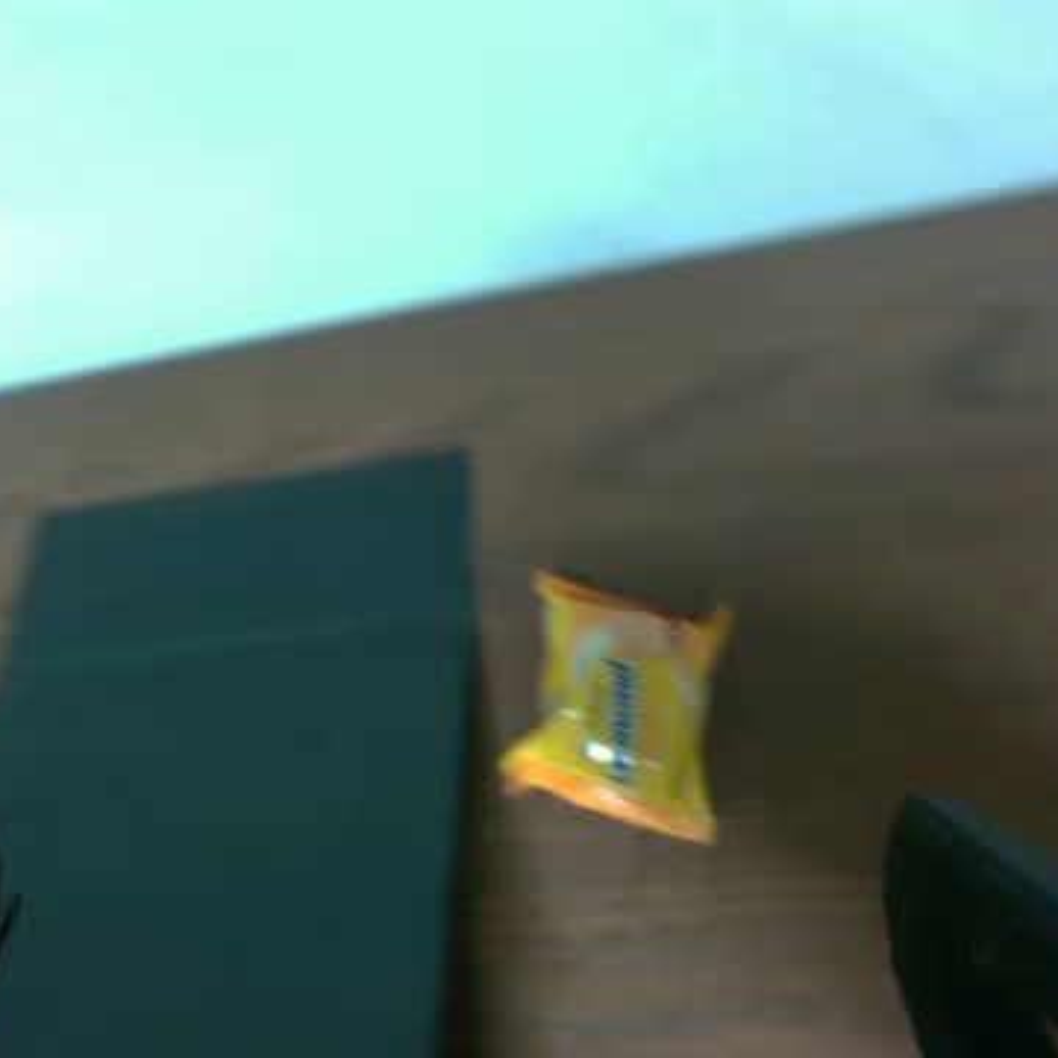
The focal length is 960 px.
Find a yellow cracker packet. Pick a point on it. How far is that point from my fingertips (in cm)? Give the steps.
Where the fingertips would meet: pixel (424, 875), depth ≈ 9.5 cm
Yellow cracker packet: pixel (615, 747), depth ≈ 28.6 cm
Forward = object depth - fingertip depth = 28.6 - 9.5 = 19.1 cm
Right of the fingertips ≈ 5.7 cm
Down from the fingertips ≈ 3.2 cm
Distance = √(forward² + right² + down²) = √(19.1² + 5.7² + 3.2²) = 20.2 cm
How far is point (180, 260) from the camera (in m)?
0.45
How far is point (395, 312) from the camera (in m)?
0.44
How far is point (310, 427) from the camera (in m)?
0.42
